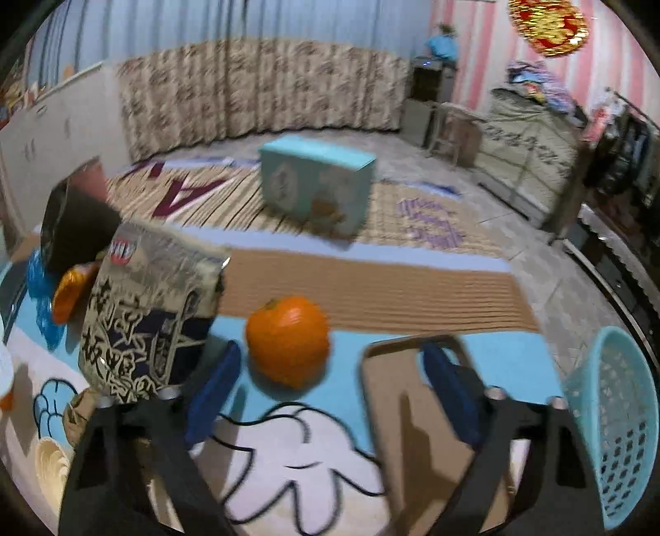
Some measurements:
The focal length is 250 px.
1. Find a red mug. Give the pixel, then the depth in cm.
I can't spot any red mug.
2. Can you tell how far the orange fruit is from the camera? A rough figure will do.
Close to 12 cm.
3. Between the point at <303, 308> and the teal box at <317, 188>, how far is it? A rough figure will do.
About 13 cm.
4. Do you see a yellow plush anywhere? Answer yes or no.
no
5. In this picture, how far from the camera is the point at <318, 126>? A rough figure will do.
About 226 cm.
